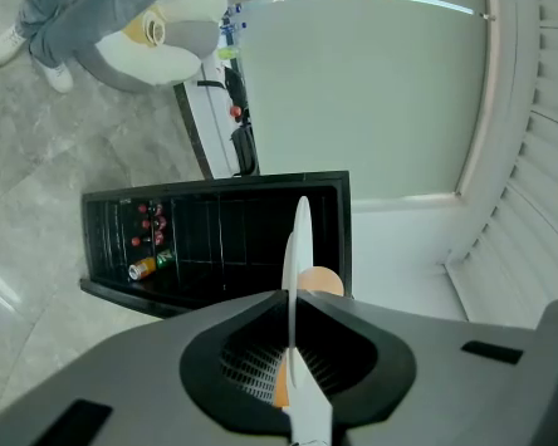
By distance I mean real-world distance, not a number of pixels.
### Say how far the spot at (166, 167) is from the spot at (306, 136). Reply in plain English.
roughly 3.5 ft

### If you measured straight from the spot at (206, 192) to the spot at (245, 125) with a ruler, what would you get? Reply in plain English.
About 3.7 ft.

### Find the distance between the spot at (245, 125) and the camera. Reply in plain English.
Around 4.5 ft.

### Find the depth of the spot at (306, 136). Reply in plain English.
Looks like 4.6 ft.

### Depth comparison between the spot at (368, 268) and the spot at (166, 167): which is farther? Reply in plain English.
The spot at (368, 268) is farther.

